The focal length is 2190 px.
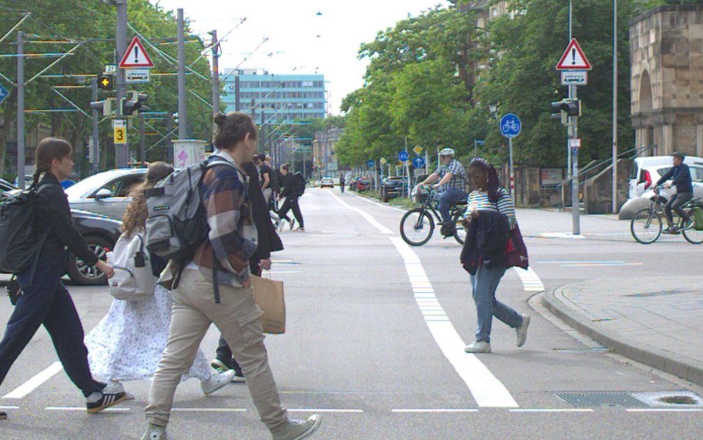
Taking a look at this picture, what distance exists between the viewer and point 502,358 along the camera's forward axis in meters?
18.2

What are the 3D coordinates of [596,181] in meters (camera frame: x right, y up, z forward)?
(8.91, 1.39, 79.59)

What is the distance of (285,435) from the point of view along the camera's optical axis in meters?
12.2

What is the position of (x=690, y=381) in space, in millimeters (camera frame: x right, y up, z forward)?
(2471, -1169, 15981)

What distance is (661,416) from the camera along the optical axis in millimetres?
13432

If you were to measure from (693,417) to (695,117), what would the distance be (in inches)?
2399

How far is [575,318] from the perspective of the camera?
922 inches

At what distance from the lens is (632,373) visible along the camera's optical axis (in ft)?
54.5

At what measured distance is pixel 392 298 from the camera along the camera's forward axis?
85.8ft

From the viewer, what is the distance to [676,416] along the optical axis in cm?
1342

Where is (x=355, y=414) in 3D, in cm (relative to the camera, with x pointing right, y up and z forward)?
(2, -118, 1346)

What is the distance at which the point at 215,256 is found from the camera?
1076cm

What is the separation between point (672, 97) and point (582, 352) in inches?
2204

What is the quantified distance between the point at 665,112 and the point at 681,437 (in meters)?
66.8

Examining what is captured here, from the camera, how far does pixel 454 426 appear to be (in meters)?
12.8
